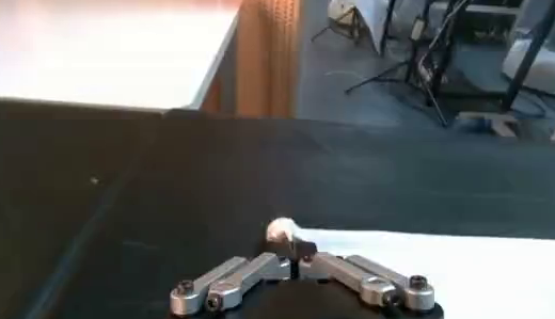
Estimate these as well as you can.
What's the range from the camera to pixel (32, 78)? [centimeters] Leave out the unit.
40.5
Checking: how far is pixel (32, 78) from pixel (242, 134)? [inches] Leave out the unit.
10.7
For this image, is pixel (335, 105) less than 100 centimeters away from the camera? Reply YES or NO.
NO
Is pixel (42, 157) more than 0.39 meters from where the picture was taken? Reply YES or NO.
NO
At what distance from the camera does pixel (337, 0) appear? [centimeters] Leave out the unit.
344.7
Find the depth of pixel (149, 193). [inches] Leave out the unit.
10.4
